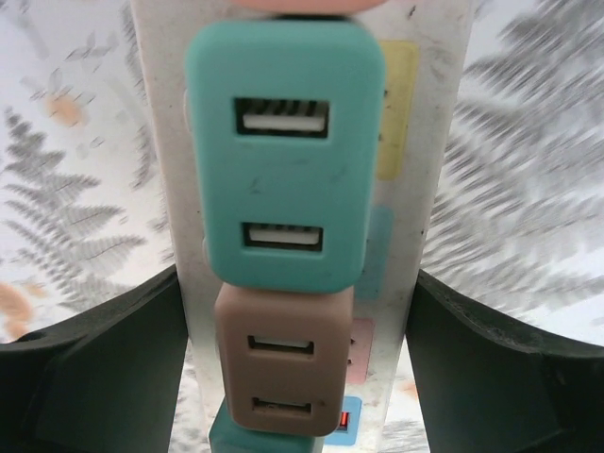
Q: How far off is the white socket strip from whoever took this picture? Answer in a sentence.
A: From the lens, the white socket strip is about 7.9 centimetres away.
Q: Tell me how far it is between the white socket strip at (435, 24) and the plug at (284, 342). Answer in a sentence.
A: The distance separating the white socket strip at (435, 24) and the plug at (284, 342) is roughly 8.0 centimetres.
Q: Teleop here, how wide is the plug at (284, 342) so I can set the jaws? Answer in a sentence.
A: The plug at (284, 342) is roughly 3.1 centimetres across.
Q: What's the depth to the plug at (284, 342)? Answer in a sentence.
A: Seen from the camera, the plug at (284, 342) lies at a depth of 9.2 centimetres.
